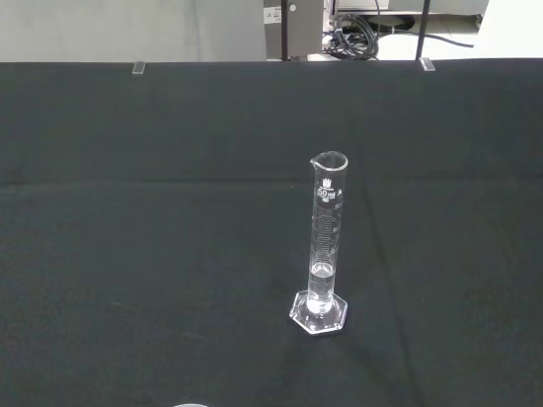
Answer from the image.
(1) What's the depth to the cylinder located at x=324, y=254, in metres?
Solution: 0.562 m
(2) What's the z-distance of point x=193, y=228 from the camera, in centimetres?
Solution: 73.0 cm
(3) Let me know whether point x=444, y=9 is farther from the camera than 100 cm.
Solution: yes
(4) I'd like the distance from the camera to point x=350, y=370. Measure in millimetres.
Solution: 580 mm
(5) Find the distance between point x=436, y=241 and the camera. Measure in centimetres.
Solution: 71.8 cm
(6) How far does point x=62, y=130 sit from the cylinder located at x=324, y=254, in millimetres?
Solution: 508 mm
